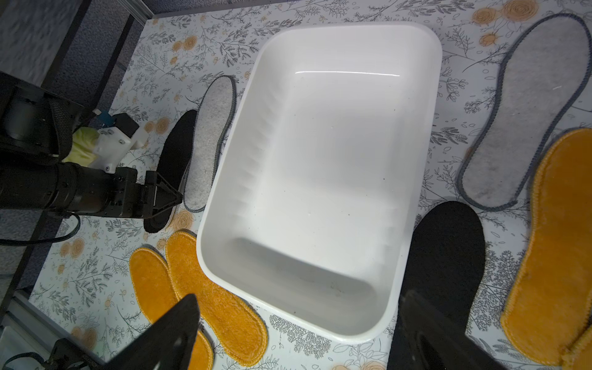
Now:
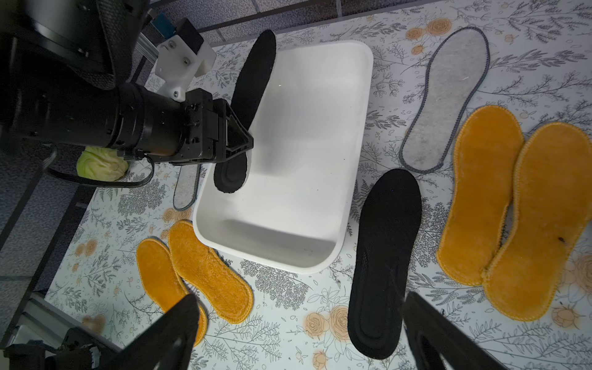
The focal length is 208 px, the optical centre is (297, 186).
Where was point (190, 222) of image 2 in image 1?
[192, 235]
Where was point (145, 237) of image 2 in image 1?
[139, 246]
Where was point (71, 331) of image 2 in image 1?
[59, 342]
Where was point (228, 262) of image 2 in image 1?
hidden
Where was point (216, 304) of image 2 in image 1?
[224, 340]
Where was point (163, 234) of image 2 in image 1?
[160, 244]
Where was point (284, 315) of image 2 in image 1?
[304, 363]
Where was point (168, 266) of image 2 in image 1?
[167, 285]
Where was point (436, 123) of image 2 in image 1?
[510, 145]
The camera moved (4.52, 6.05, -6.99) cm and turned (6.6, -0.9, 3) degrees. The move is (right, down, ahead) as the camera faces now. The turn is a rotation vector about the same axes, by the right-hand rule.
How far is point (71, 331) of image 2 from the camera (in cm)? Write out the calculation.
In image 1: (59, 342)
Lens distortion: small, but non-square pixels can throw off triangulation
Estimated depth ≈ 42.8 cm
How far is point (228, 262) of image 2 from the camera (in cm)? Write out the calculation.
In image 1: hidden, so can't triangulate
Estimated depth ≈ 36.8 cm
